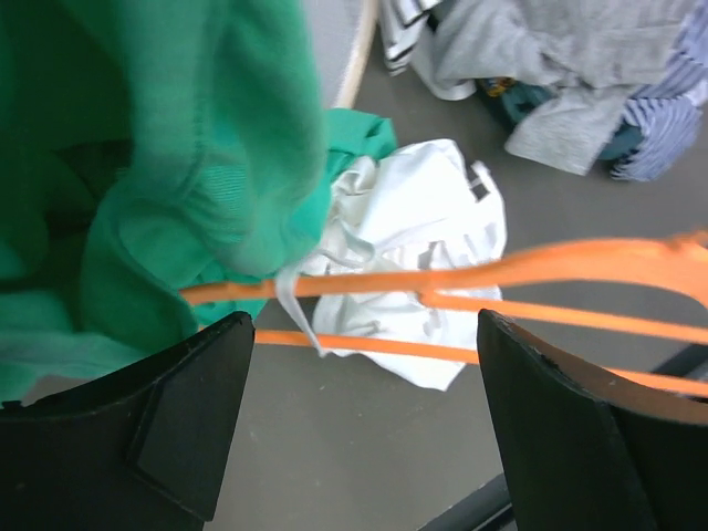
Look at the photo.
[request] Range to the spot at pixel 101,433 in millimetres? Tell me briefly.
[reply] About 66 millimetres.
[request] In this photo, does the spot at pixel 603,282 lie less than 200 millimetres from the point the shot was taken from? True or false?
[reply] False
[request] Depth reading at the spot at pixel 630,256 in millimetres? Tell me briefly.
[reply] 145 millimetres, roughly.
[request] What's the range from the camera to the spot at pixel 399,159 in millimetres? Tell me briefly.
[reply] I'd say 357 millimetres.
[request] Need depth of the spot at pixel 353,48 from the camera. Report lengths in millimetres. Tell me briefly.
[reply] It's roughly 411 millimetres from the lens.
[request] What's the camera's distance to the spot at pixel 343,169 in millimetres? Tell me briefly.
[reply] Around 326 millimetres.
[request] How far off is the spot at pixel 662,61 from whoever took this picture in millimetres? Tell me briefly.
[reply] About 369 millimetres from the camera.
